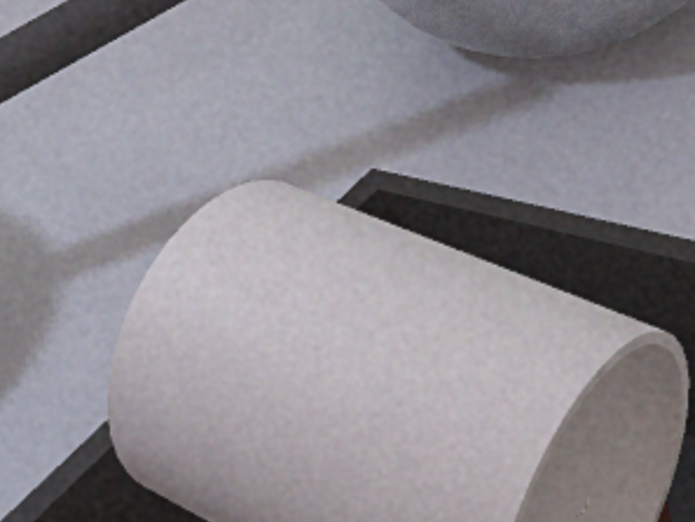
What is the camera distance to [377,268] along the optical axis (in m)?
0.35

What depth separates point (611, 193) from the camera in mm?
613

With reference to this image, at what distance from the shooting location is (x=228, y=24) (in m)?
0.81

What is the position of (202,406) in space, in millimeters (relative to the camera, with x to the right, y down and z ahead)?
(-31, 31, 348)

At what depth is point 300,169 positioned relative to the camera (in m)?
0.68

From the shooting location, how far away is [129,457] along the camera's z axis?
372mm

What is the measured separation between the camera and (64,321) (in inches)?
24.96

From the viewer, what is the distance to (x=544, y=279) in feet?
1.62

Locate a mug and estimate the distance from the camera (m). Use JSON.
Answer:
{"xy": [401, 422], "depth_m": 0.322}

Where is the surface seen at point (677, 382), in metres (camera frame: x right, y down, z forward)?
(0.074, 0.027, 0.359)

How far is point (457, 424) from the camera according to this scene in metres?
0.32
